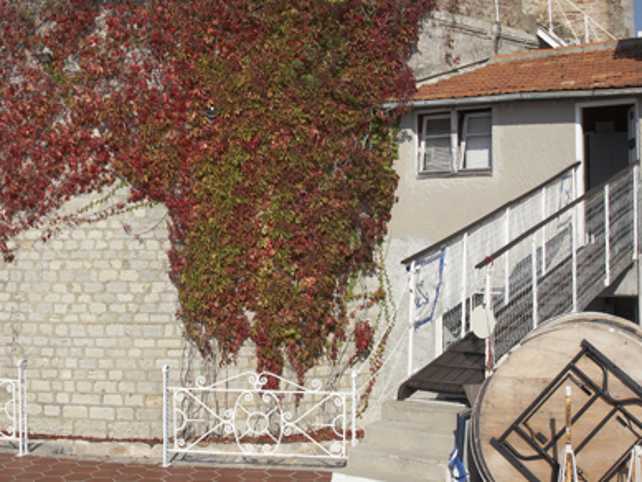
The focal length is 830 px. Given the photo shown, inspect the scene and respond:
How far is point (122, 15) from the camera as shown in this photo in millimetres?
10869

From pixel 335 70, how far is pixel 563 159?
3177mm

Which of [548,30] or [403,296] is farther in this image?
[548,30]

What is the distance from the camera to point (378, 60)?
11537mm

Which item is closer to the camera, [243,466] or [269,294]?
[243,466]

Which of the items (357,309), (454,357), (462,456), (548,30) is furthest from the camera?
(548,30)

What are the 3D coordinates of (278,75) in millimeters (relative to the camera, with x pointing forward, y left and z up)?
(10926, 575, 2211)

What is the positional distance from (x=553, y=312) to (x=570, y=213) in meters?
2.08

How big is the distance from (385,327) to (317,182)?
2.25m

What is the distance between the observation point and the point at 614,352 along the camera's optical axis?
672 cm

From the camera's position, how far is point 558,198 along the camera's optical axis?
10.9 m

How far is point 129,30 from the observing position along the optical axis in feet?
35.5

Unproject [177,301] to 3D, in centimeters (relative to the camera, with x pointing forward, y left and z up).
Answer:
(1092, 192, -80)

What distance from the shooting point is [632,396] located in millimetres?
6644

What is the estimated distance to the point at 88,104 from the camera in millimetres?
10871

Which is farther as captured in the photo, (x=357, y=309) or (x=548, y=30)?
(x=548, y=30)

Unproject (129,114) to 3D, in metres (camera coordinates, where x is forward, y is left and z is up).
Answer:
(10.81, 2.56, 1.69)

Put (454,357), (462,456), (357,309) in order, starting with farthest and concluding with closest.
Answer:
(357,309)
(454,357)
(462,456)

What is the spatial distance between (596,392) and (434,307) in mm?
3891

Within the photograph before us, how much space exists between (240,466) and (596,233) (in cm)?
493

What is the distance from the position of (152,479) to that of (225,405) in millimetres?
3038

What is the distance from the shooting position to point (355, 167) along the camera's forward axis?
1136 centimetres

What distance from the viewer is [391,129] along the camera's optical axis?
11.8m
